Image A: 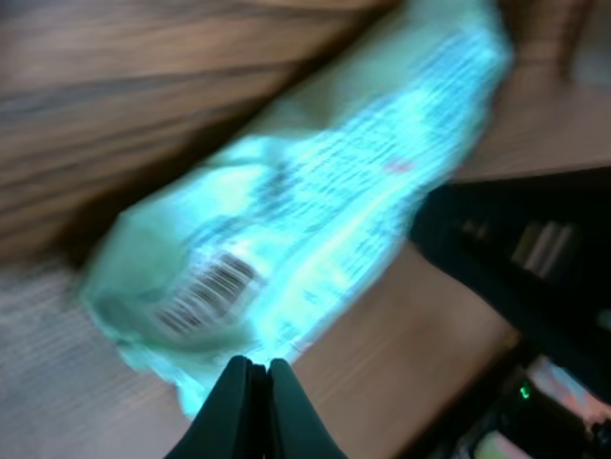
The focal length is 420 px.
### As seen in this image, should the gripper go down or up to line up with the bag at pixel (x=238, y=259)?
up

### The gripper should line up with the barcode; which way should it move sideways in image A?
left

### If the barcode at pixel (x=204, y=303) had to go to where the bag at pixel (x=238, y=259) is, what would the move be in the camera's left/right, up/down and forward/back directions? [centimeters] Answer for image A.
right by 0.8 centimetres, up by 1.0 centimetres, back by 0.0 centimetres

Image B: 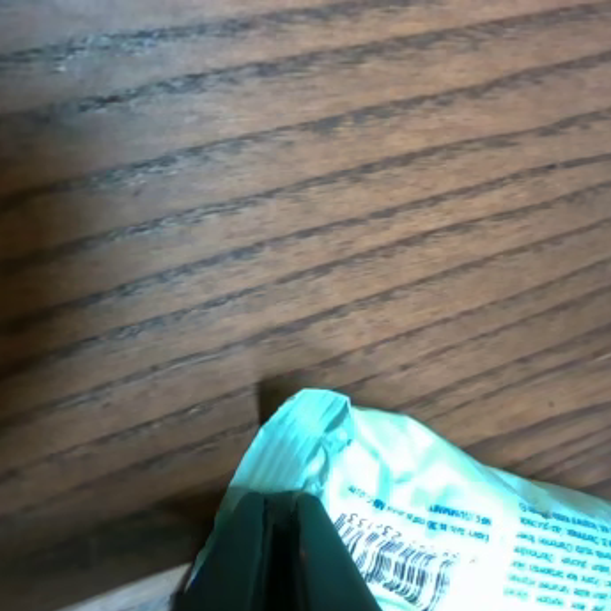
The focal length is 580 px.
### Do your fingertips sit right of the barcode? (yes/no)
no

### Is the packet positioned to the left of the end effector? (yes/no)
no

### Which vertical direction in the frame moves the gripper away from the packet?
up

